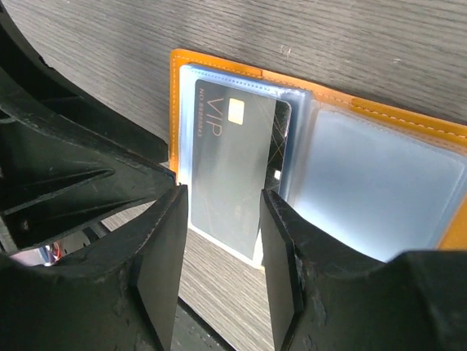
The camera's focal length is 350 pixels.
Estimate the straight-line distance from the gripper tips to the thin credit card at <241, 118>. -> The thin credit card at <241, 118> is 0.038 m away.
